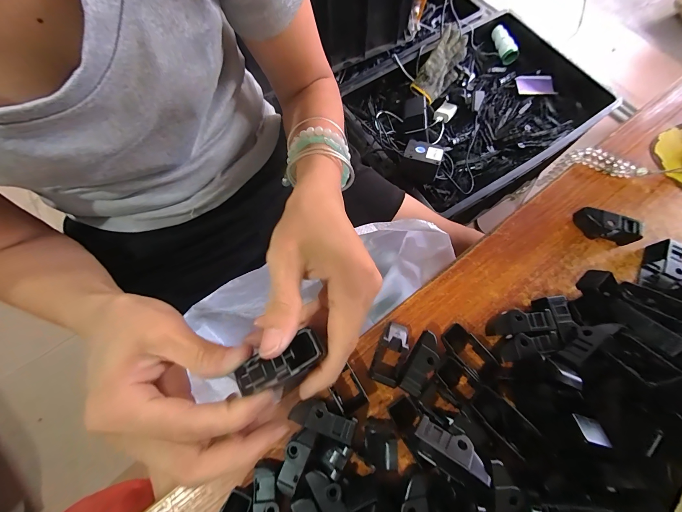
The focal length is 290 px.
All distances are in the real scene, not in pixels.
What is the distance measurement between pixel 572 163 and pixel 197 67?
359mm

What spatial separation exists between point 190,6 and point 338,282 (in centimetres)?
17.9

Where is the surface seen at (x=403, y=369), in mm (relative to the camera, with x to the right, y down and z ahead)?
(49, 89, 225)

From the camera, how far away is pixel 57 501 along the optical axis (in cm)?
67.8

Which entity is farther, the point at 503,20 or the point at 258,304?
the point at 503,20

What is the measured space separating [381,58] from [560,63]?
471 mm

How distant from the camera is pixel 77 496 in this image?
70.4 centimetres

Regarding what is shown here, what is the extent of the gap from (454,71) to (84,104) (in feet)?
2.80

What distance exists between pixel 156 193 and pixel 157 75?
131 mm

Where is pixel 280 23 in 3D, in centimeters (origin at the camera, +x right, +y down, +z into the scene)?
(-4.8, -18.3, 22.8)

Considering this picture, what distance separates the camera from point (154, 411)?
0.13m

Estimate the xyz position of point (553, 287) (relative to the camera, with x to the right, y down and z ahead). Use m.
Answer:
(0.194, 0.029, 0.262)

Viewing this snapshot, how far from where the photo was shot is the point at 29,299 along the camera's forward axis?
8.89 inches

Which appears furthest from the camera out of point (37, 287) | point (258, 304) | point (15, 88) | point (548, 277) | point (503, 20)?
point (503, 20)

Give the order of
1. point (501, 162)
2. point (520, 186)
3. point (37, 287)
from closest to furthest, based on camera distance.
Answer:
point (37, 287) < point (501, 162) < point (520, 186)

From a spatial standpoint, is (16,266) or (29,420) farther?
(29,420)

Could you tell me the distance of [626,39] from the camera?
1.16 meters

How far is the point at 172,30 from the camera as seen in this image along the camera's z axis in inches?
6.49

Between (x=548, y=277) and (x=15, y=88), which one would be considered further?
(x=548, y=277)

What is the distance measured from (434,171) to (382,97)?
0.31 metres

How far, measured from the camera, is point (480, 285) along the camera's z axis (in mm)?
263

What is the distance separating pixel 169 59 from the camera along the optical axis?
0.559 feet

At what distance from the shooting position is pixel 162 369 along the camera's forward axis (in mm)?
155
